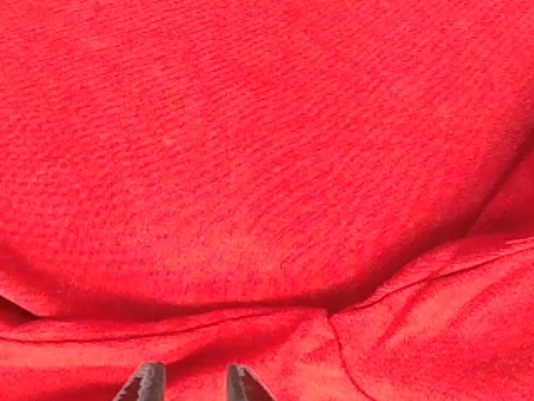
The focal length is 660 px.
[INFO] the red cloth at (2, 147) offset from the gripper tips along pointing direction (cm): 8.0
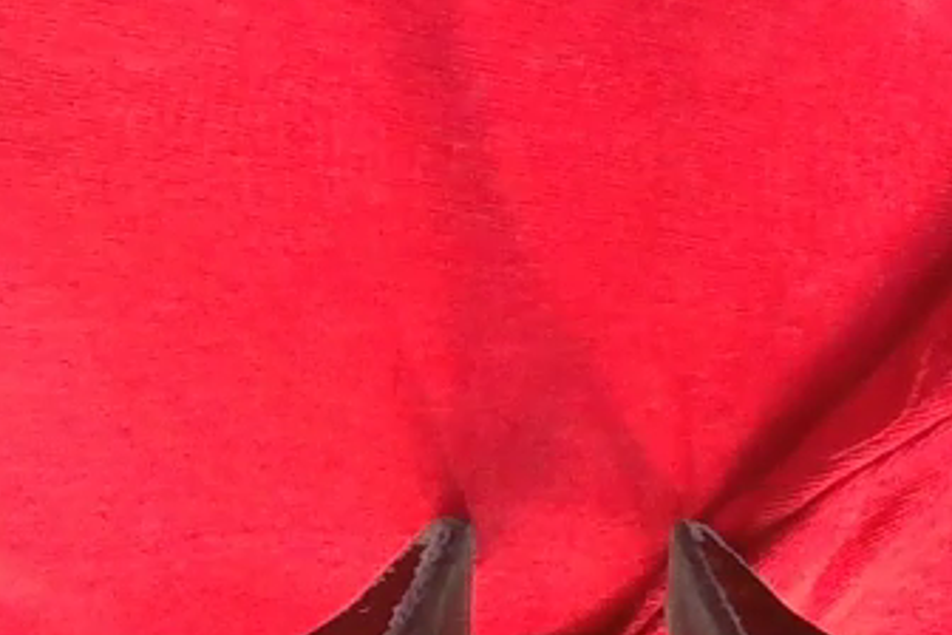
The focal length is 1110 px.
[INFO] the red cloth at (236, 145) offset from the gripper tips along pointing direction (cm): 1.4
